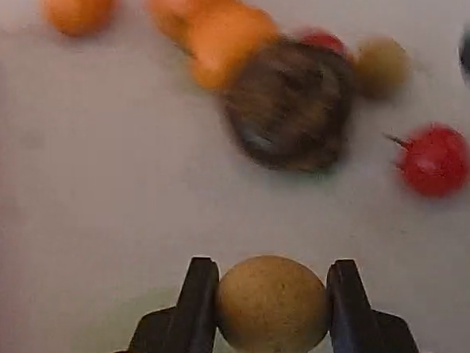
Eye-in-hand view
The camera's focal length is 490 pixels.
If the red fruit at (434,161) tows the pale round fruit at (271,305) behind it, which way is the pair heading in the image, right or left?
right
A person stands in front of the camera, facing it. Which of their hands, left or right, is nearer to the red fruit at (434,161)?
left
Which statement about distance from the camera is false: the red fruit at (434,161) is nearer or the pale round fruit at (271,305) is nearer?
the red fruit is nearer
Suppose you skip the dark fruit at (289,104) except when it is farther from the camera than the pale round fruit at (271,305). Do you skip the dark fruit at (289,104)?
no
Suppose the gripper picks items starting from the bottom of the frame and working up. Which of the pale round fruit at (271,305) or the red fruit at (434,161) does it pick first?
the pale round fruit
